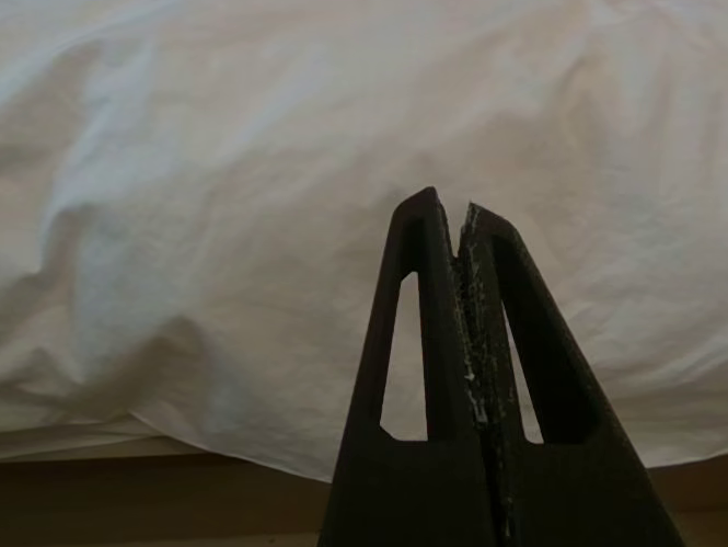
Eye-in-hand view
From the camera, how far is point x=513, y=20 (cm)? 40.7
does point x=646, y=81 sit further than 16 cm away from the lens
(yes/no) yes
Please report the distance between the lens and point x=137, y=240. In cm, please. 37.6
please estimate depth for point x=457, y=137
In cm, please. 37.0
How far into the scene is point x=441, y=147, counting from the camera (cm)? 36.9
